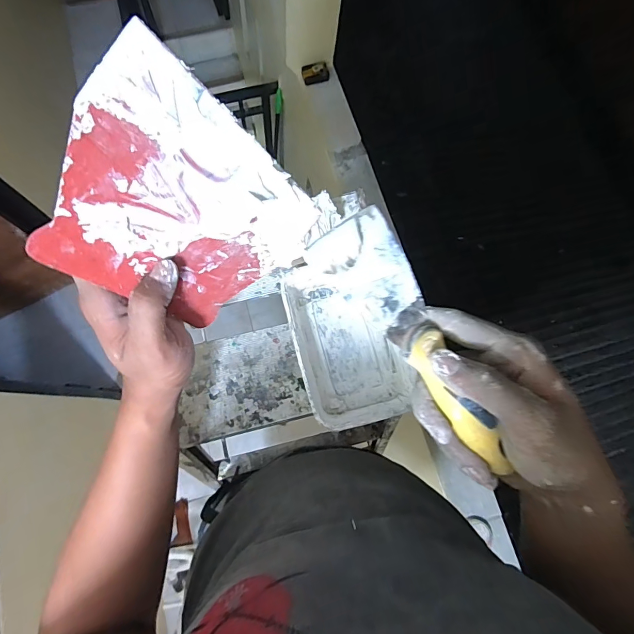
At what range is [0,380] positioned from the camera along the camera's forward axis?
133.7 centimetres

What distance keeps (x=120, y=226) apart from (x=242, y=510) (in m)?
0.35

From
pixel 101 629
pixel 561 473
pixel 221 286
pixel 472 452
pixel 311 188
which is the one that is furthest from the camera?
pixel 311 188

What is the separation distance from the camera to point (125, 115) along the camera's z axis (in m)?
0.20

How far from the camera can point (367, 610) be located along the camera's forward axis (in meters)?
0.25

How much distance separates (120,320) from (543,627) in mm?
321

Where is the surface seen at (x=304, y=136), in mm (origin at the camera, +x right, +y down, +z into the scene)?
(-58, -813, 1761)

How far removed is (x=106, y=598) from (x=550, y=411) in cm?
35.9

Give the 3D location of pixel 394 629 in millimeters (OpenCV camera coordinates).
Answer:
(43, 176, 237)

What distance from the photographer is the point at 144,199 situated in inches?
8.90

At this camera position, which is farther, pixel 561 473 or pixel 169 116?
pixel 561 473

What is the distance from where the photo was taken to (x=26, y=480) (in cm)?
125.5

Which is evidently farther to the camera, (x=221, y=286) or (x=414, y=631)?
(x=221, y=286)

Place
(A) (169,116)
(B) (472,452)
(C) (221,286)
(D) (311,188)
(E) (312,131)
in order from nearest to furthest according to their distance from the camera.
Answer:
1. (A) (169,116)
2. (B) (472,452)
3. (C) (221,286)
4. (E) (312,131)
5. (D) (311,188)

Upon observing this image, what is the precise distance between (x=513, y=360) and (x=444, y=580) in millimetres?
162

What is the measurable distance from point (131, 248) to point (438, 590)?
29.8 cm

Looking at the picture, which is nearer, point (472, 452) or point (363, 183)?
point (472, 452)

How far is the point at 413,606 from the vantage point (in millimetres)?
258

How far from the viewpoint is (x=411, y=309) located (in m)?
0.27

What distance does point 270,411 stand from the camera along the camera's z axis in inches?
17.21

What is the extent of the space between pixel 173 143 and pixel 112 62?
0.05m

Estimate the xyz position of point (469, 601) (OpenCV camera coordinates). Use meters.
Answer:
(0.096, 0.181, 0.269)

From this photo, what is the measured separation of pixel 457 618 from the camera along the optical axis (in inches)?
9.93
